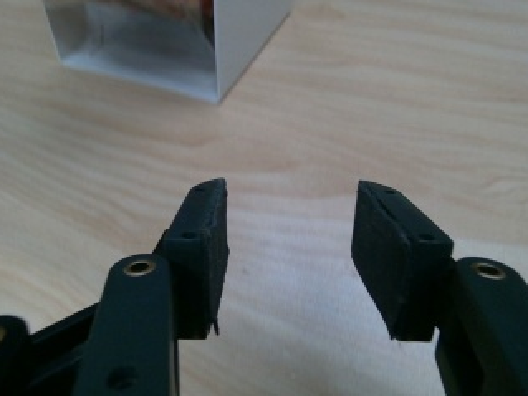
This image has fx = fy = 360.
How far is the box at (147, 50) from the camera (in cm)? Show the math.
Real span: about 15.0 cm
Opposite edges: (57, 50), (259, 50)
Span in the image = 259 - 57 = 202 px
Distance = focal length * real span / span in the image = 360 * 15.0 / 202 = 26.7 cm
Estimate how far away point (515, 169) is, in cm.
18.6
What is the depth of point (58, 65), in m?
0.27
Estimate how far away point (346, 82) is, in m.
0.24
